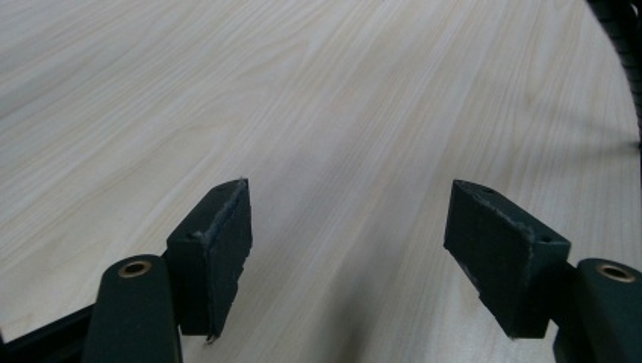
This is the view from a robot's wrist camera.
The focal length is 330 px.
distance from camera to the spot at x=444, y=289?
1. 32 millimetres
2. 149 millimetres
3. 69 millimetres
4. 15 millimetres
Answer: 2. 149 millimetres
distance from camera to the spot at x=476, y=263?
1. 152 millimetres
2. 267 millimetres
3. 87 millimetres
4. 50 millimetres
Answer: 3. 87 millimetres
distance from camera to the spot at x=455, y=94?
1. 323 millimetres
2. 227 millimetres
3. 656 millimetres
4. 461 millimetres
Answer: 2. 227 millimetres
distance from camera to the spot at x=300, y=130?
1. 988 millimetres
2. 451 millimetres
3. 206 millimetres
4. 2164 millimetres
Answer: 3. 206 millimetres
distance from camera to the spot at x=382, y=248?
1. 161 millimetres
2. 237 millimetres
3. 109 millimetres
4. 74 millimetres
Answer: 1. 161 millimetres
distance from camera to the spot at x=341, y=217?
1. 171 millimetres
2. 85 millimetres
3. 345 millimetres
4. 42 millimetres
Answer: 1. 171 millimetres
